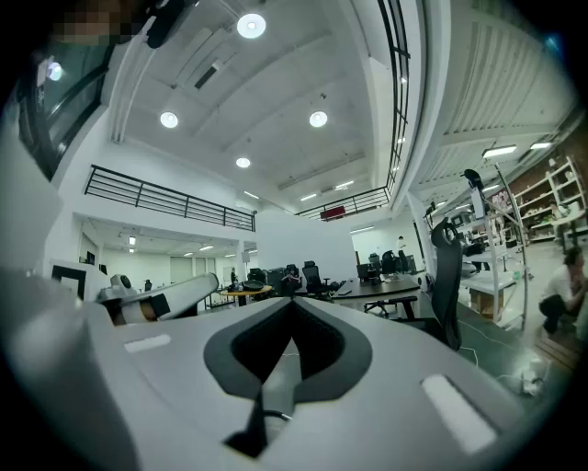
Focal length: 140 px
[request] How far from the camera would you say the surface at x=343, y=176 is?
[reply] about 22.9 ft
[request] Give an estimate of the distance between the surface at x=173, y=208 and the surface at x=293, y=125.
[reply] about 15.4 ft
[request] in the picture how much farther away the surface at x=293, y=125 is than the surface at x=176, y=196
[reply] about 2.0 ft
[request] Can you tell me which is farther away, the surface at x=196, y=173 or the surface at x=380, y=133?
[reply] the surface at x=196, y=173
